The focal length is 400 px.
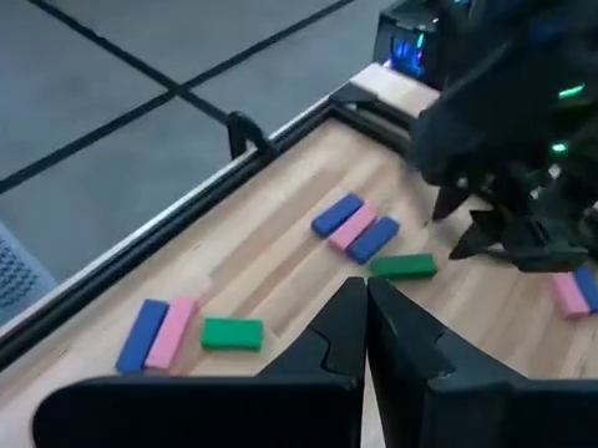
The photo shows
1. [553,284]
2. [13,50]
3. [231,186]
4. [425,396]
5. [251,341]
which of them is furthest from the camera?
[13,50]

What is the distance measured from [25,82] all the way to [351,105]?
220.7 cm

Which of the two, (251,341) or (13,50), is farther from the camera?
(13,50)

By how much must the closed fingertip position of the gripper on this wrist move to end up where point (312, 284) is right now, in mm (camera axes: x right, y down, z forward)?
(-3, 50, 361)

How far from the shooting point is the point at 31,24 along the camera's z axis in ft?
8.319

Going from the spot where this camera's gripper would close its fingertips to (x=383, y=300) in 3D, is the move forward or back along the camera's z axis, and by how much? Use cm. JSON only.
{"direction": "back", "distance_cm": 2.0}

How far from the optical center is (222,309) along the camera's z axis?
451 mm

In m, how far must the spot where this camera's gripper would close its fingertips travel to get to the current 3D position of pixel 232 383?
0.078

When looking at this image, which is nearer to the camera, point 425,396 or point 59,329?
point 425,396

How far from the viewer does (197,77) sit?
222.6cm

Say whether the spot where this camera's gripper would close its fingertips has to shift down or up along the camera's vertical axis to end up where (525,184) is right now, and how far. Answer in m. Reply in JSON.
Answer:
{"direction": "up", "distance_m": 0.048}

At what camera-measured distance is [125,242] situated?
1.619 ft

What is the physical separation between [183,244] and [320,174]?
0.687ft

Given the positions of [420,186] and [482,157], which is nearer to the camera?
[482,157]

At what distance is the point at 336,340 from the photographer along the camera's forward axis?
6.9cm

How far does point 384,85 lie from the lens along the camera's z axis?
70.1cm

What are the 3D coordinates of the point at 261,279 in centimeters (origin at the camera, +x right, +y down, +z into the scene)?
(-4.3, 6.4, 47.4)

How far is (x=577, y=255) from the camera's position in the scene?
0.252m

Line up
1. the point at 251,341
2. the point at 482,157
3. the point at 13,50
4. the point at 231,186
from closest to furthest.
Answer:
the point at 482,157
the point at 251,341
the point at 231,186
the point at 13,50

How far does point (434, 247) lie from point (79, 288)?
1.354ft

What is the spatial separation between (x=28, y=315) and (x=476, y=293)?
1.594 feet

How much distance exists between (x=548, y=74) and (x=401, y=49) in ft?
5.318

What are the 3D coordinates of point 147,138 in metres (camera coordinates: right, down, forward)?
(-0.693, -0.394, 1.922)

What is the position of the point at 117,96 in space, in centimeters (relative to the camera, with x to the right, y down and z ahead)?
(-91.4, -64.8, 212.1)

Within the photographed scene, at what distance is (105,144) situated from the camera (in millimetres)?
1895

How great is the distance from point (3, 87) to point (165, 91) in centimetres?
80.2

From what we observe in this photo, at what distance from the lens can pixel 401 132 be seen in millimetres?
624
